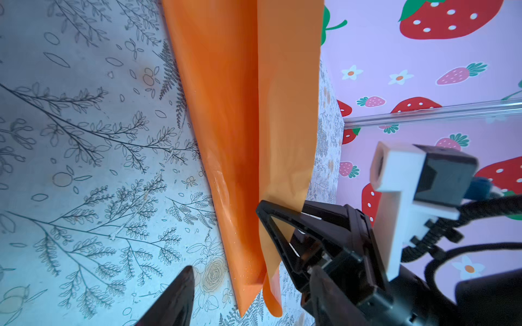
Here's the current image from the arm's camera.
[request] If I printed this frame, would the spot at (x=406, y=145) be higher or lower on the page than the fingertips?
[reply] In the frame, the spot at (x=406, y=145) appears higher than the fingertips.
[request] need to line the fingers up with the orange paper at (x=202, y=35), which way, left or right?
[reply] Confirmed: left.
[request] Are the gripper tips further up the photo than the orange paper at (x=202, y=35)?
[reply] No.
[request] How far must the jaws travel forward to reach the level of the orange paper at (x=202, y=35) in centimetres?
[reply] 15.6 cm ahead.
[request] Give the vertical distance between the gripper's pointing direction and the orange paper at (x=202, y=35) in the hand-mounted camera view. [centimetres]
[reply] The orange paper at (x=202, y=35) is 11.9 cm up.
